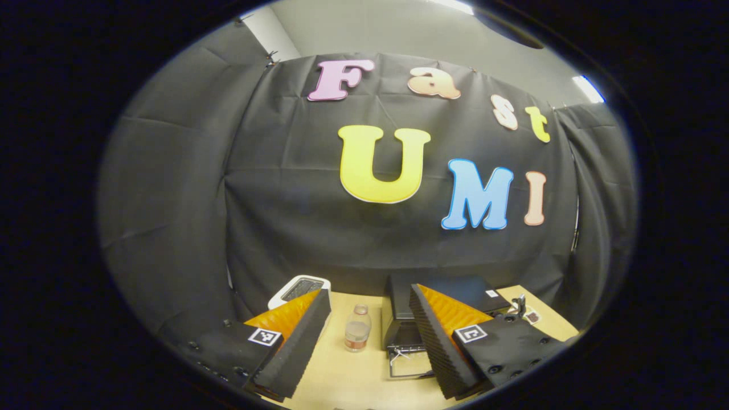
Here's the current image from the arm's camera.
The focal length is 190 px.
closer: the oven at x=450, y=287 or pixel x=424, y=86 = The oven at x=450, y=287
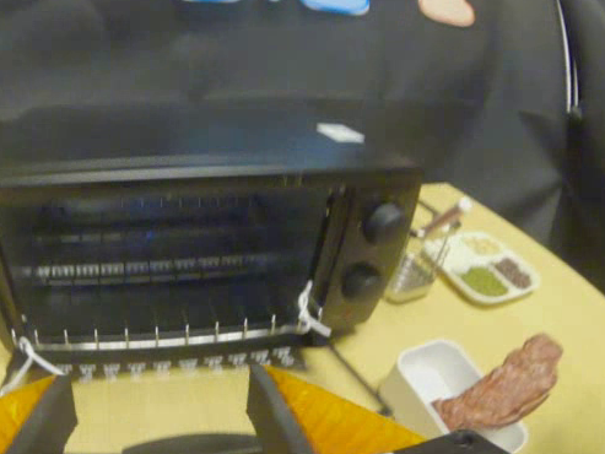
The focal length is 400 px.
closer: pixel x=279, y=4 or pixel x=47, y=335 = Pixel x=47, y=335
